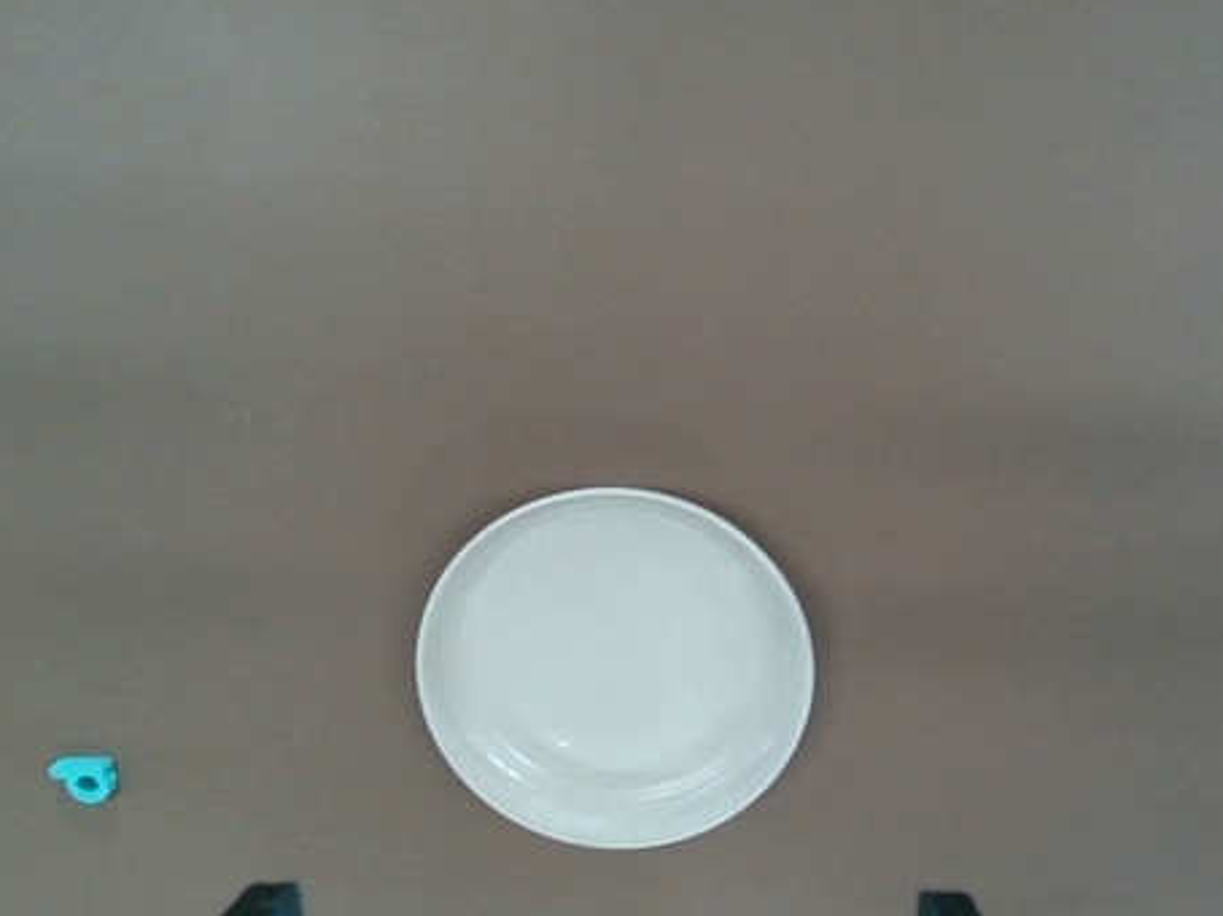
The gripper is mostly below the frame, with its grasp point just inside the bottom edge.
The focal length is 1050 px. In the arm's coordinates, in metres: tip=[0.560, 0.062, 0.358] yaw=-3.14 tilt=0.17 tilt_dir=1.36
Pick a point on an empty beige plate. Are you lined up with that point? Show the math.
Empty beige plate: pixel (618, 666)
Spot straight below the gripper: (685, 449)
Offset right in the picture ≈ -0.036 m
Offset up in the picture ≈ -0.114 m
Picture right, in the arm's axes = (cos(yaw), sin(yaw)) = (cos(-3.14), sin(-3.14)) = (-1.000, -0.002)
Picture up, in the arm's axes = (-sin(yaw), cos(yaw)) = (0.002, -1.000)
Move = offset right × picture right + offset up × picture up = -0.036 × (-1.000, -0.002) + (-0.114) × (0.002, -1.000) = (0.036, 0.114) m
New position = tip + move = (0.560, 0.062) + (0.036, 0.114) = (0.596, 0.176) m
Distance to move = √(0.036² + 0.114²) = 0.120 m
Lined up (within 0.02 m)? 0.120 ≥ 0.02, so no
